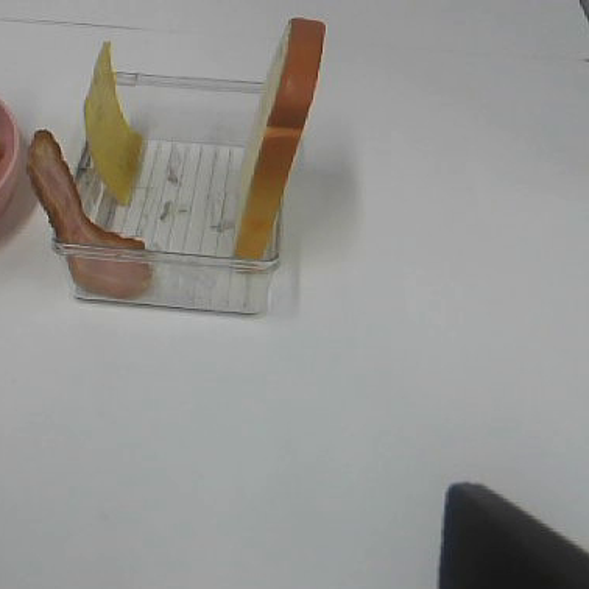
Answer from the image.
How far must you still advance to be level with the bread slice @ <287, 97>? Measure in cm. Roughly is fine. 33 centimeters
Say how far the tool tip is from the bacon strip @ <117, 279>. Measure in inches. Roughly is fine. 14 inches
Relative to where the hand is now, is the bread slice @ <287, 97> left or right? Right
